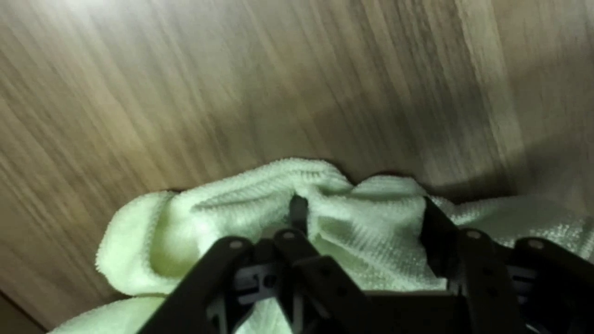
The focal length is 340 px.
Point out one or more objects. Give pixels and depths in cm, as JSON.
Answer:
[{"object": "garment", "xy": [362, 227], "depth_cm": 15.5}]

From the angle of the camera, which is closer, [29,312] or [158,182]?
[158,182]

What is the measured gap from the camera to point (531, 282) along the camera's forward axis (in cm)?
11.4

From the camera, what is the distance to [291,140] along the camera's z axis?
165 mm

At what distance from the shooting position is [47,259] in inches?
7.71

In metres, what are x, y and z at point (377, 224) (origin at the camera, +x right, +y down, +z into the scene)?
(0.036, 0.025, 0.154)

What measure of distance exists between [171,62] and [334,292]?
0.399 feet

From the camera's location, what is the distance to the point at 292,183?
0.165m

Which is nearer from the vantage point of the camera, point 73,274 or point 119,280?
point 119,280

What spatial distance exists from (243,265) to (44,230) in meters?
0.144

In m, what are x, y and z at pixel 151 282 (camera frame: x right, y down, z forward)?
(-0.069, 0.053, 0.159)

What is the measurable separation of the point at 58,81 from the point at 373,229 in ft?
0.522

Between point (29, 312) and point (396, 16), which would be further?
point (29, 312)

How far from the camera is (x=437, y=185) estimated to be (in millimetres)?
172

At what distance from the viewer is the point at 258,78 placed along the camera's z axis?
15.4 centimetres

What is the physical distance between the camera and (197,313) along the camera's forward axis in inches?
3.37

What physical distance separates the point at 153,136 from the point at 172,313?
10.3 cm

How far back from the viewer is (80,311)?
0.692ft
